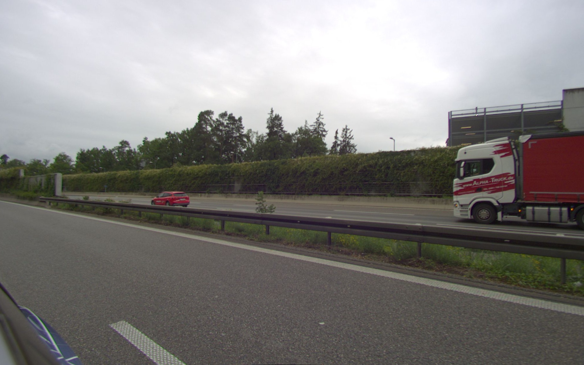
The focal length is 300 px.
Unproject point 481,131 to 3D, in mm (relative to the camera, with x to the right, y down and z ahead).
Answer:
(35022, -8681, 54610)

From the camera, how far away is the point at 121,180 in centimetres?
6362

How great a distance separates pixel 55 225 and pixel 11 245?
16.5ft

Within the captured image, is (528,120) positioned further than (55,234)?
Yes

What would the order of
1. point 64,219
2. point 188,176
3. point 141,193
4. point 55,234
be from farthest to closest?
point 141,193 > point 188,176 > point 64,219 > point 55,234

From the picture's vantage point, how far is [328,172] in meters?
31.7

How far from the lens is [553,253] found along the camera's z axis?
409 centimetres

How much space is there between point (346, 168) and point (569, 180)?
18.2 metres

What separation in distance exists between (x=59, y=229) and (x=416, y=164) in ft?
80.3

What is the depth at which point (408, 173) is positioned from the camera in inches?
1045

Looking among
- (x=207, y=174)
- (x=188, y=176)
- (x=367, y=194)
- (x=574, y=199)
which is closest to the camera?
(x=574, y=199)

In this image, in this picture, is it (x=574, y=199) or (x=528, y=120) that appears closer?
(x=574, y=199)

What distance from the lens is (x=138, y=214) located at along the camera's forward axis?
14.2 meters

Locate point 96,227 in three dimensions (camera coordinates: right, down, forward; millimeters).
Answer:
(-7429, 1736, 11813)

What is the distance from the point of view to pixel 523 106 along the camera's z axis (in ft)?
145

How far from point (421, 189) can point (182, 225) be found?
21121 millimetres

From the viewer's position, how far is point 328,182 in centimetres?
3177

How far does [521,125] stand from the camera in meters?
44.4

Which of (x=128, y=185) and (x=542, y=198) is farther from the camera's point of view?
(x=128, y=185)

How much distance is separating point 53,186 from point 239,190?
66.6 ft

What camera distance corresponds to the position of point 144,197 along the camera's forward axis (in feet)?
178

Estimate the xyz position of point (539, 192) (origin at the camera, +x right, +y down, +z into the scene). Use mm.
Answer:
(10885, 489, 13132)

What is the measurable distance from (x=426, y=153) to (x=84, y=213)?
2526 centimetres
